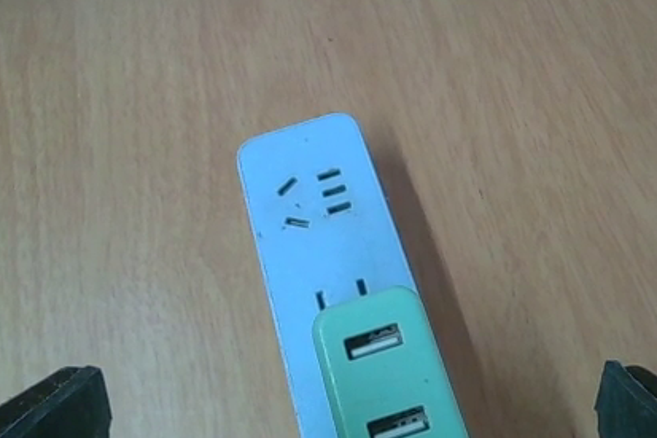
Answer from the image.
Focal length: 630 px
Prompt: hey which is nearer the gripper tips, the white power strip near (304, 207) or the green plug near (388, 414)?
[a] the green plug [b] the white power strip
Response: [a] the green plug

